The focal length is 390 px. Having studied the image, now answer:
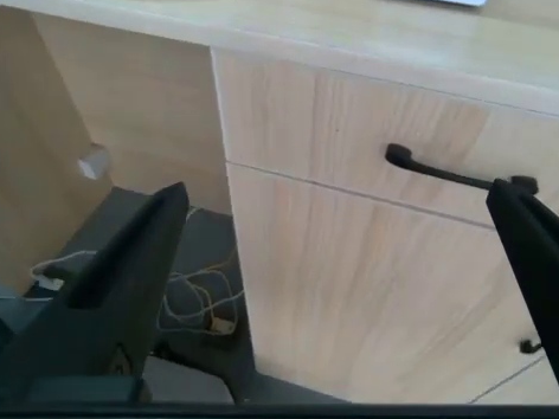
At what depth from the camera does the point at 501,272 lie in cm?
44.7

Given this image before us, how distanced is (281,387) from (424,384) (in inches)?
15.31

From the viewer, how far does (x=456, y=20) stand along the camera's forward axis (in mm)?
313

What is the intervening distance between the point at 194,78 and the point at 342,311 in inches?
27.65

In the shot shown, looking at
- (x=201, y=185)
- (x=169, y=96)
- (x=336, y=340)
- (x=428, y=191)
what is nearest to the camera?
(x=428, y=191)

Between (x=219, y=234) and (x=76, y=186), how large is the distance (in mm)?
497

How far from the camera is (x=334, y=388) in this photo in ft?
3.275

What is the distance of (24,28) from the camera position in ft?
3.338

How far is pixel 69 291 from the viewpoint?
80 mm

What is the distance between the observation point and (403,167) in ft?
1.114

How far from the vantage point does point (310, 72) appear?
0.304 metres

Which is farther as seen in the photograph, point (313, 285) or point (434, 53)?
point (313, 285)

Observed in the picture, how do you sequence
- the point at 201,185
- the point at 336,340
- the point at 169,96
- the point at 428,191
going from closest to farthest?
the point at 428,191, the point at 336,340, the point at 169,96, the point at 201,185

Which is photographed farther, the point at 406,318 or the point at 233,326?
the point at 233,326

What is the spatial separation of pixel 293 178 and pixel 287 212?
6.8 cm

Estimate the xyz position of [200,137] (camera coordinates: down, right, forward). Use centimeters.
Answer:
(-21.7, -23.6, 119.5)

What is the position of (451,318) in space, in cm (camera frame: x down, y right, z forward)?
(16.9, 26.6, 57.6)

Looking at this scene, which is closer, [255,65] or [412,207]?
[255,65]

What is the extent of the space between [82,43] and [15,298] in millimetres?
774

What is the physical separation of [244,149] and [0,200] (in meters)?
0.974

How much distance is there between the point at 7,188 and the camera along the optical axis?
3.588 ft

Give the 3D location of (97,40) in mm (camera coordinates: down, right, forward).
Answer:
(-426, -456, 1010)

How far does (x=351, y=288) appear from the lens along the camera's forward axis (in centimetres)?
59.0
